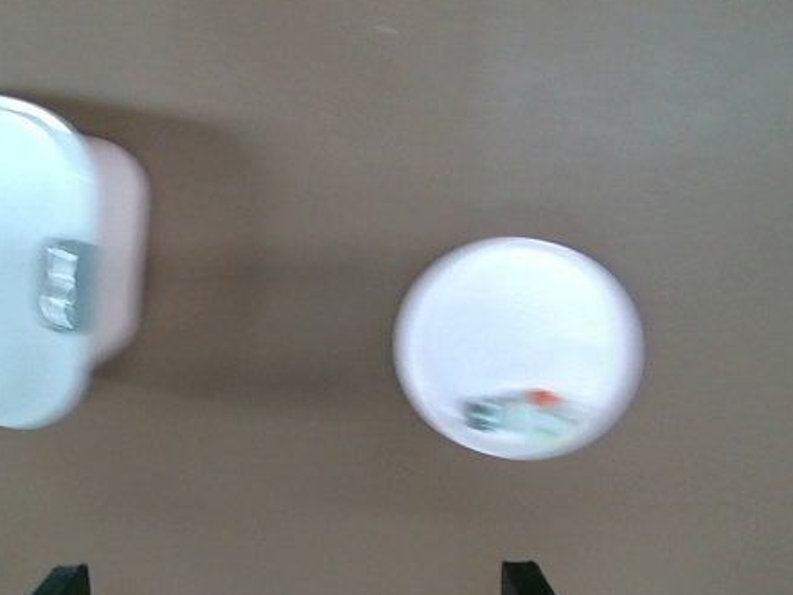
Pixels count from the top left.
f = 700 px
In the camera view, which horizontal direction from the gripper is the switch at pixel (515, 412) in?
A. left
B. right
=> B
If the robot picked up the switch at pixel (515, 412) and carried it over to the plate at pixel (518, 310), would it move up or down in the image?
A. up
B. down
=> A
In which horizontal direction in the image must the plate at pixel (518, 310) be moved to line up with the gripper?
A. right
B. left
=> B
